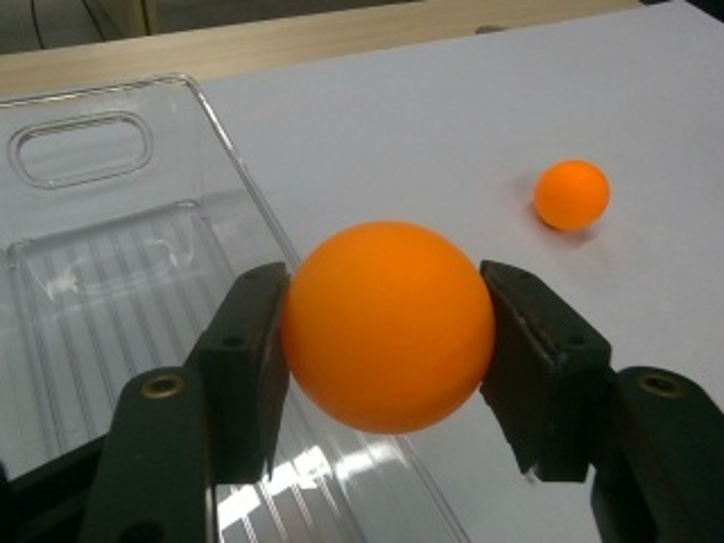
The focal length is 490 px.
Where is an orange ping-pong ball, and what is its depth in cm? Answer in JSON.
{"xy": [385, 313], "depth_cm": 6.9}
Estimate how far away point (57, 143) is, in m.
0.25
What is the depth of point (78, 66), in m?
0.35
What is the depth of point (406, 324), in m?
0.07
